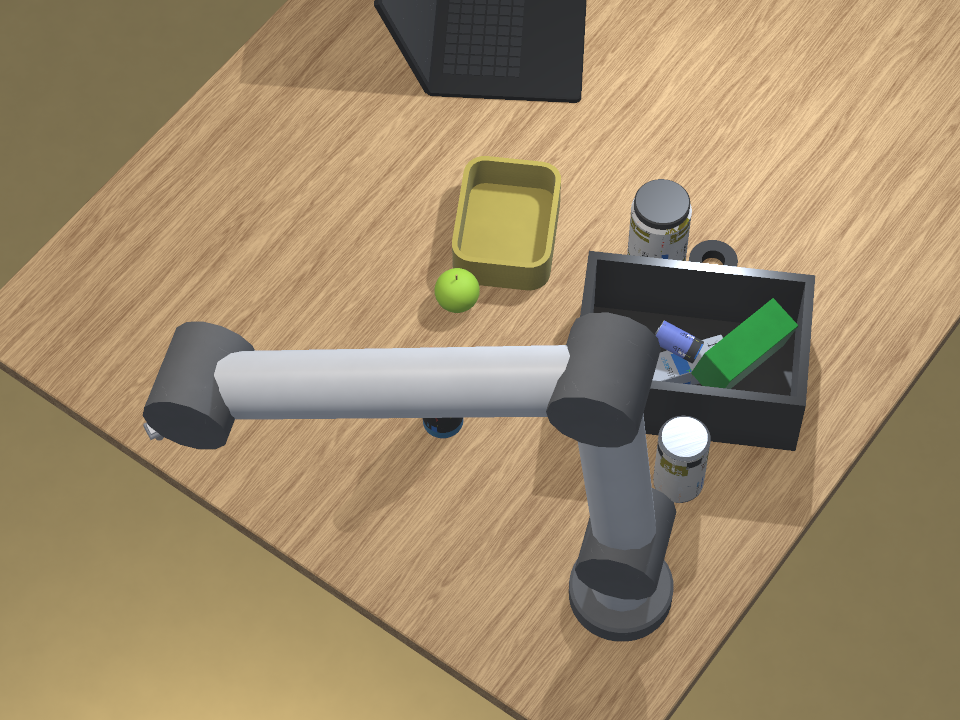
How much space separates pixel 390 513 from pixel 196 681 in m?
0.777

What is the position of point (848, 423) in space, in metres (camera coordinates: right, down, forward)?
(0.489, 0.084, 3.003)

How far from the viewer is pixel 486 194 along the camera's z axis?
3195mm

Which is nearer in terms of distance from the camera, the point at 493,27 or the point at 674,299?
the point at 674,299

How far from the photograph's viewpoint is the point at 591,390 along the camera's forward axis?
2373mm

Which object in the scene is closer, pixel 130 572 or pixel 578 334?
pixel 578 334

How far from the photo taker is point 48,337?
3083mm

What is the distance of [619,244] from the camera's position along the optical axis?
315.3 centimetres

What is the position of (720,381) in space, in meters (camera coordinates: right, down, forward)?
(0.312, 0.028, 2.935)

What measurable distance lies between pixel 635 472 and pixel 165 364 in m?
0.541

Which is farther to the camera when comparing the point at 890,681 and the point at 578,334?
the point at 890,681

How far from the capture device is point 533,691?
2.811 m

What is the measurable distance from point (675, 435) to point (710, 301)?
265mm

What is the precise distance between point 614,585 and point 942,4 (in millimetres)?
1152

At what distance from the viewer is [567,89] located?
3278mm

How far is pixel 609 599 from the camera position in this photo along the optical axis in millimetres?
2806

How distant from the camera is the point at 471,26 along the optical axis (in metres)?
3.340
